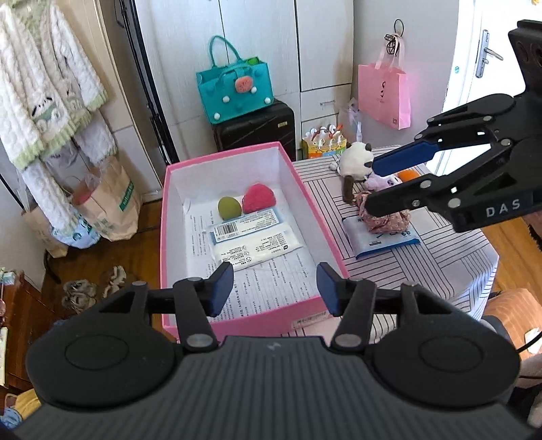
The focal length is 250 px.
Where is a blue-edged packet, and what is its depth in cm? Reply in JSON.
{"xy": [243, 224], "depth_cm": 41.9}
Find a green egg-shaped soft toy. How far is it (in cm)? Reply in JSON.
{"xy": [229, 206], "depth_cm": 44.0}
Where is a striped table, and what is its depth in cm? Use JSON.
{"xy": [440, 267], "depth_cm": 35.2}
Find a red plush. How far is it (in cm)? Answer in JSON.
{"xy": [259, 198], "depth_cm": 44.6}
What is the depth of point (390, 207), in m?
0.152
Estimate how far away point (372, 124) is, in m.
1.241
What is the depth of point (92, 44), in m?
0.721
